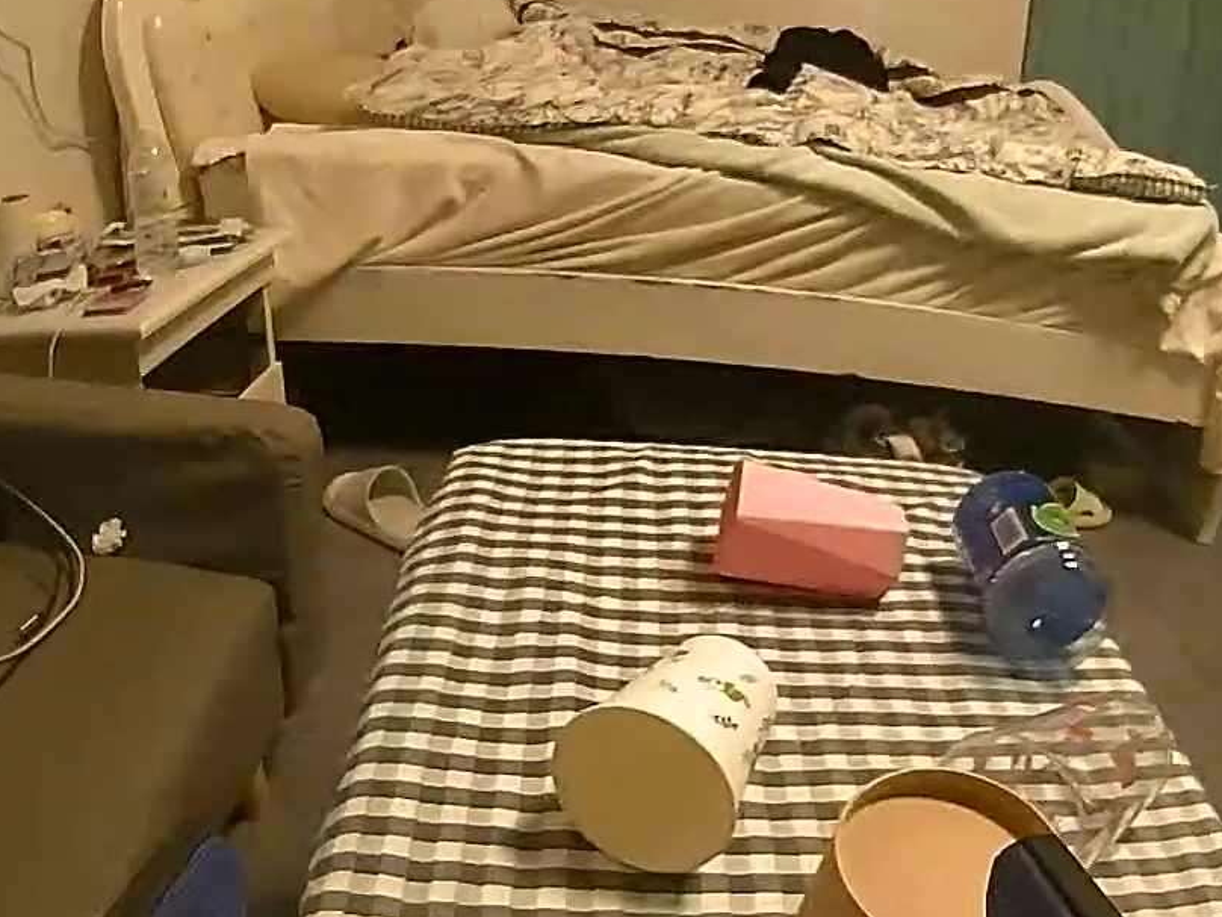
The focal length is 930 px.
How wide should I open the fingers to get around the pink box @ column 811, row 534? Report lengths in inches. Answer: 2.3 inches
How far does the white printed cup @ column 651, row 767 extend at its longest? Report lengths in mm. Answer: 92 millimeters
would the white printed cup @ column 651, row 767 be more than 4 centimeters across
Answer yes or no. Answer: yes
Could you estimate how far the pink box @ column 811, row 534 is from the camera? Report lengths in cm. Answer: 46.8 centimeters
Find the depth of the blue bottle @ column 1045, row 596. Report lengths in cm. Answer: 43.2 centimeters
